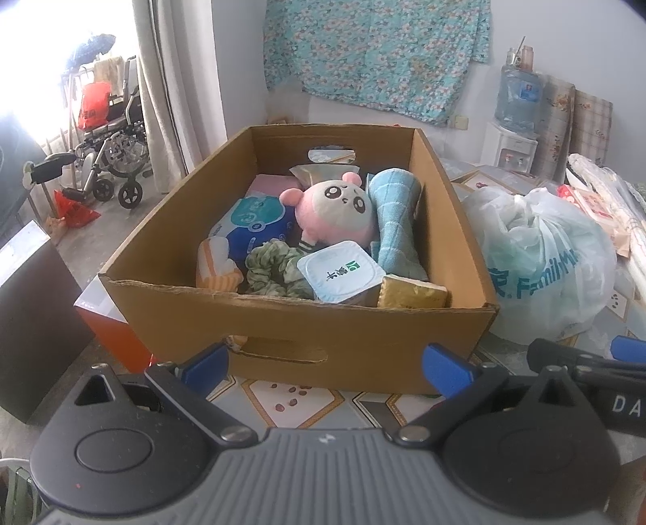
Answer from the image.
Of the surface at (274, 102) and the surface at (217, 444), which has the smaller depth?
The surface at (217, 444)
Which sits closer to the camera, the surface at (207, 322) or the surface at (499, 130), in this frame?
The surface at (207, 322)
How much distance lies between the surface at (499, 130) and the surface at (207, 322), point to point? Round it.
180 centimeters
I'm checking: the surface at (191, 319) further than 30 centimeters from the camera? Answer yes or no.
No
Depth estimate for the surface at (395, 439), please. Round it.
6 centimeters
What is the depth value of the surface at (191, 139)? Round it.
150 centimeters
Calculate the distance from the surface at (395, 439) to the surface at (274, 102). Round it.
223 centimeters
